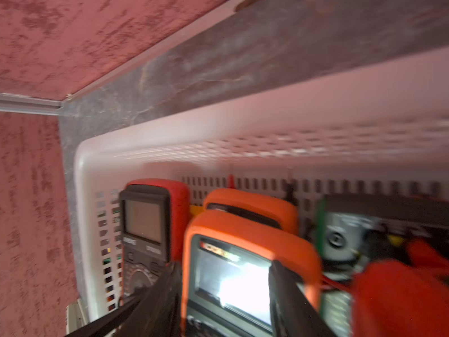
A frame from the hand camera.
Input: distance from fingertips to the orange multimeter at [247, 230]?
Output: approximately 2.7 cm
